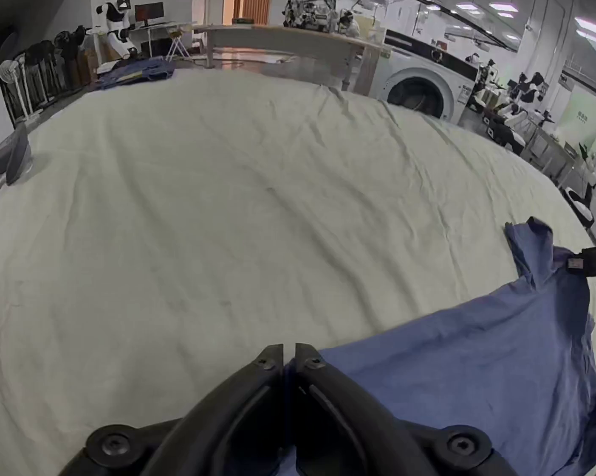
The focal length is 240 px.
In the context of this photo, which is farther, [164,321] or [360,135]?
[360,135]

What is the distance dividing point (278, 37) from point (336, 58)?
330mm

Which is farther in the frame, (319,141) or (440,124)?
(440,124)

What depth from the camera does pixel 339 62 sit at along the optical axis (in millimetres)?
1045

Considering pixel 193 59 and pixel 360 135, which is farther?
pixel 193 59

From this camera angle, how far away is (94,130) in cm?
33.6

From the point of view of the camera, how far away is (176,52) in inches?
122.94

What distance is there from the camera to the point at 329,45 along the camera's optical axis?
33.44 inches

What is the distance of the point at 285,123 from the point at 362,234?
28.2 cm

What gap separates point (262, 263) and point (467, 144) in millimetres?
751

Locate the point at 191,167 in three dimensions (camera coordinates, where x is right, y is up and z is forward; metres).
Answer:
(-0.143, 0.096, 0.298)

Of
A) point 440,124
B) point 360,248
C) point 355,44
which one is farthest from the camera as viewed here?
point 355,44

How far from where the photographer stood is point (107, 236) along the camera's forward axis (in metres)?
0.21

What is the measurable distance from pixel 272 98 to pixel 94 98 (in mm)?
525

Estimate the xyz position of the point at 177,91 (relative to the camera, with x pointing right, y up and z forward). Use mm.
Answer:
(-301, 377, 493)

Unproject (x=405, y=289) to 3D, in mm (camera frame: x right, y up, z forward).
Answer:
(115, -55, 239)

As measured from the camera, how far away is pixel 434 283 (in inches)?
9.86

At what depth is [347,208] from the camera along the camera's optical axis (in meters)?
0.30

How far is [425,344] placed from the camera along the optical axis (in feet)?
0.55

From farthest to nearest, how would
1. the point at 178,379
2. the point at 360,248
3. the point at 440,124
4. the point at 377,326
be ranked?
the point at 440,124, the point at 360,248, the point at 377,326, the point at 178,379

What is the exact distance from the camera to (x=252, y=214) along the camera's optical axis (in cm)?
26.5

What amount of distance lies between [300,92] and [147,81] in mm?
472

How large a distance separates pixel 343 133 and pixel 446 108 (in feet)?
3.84
